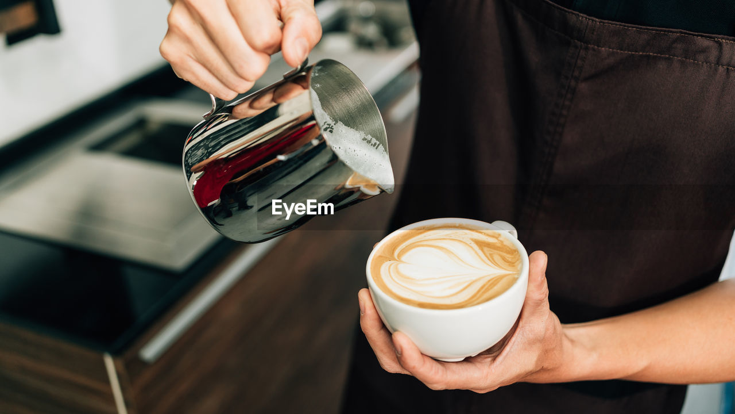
The estimated depth of the stainless steel milk pitcher from the camera is 0.450 m.
From the viewpoint of this photo, the white ceramic cup is 0.452 m away.
The distance between the lens and the point at (583, 223) is 0.596 m.
